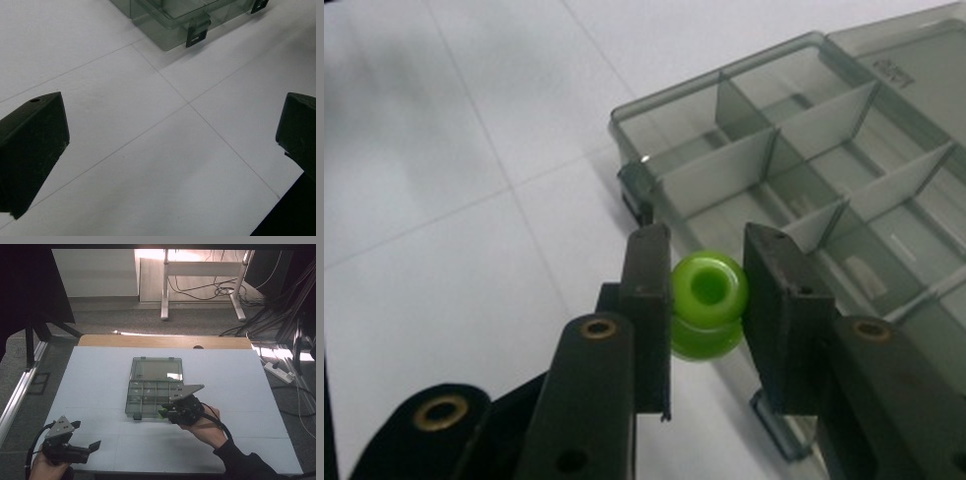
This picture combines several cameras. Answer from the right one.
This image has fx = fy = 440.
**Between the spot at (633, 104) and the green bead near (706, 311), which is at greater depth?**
The spot at (633, 104).

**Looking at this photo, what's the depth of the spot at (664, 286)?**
8.0 cm.

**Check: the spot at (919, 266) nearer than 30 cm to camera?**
Yes.

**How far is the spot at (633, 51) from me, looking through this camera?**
30.4 cm.

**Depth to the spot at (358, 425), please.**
19.2 cm.

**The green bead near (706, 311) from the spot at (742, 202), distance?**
14.3 cm.

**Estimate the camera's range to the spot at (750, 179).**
22.6 cm.

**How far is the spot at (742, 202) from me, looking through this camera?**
23.0 cm.

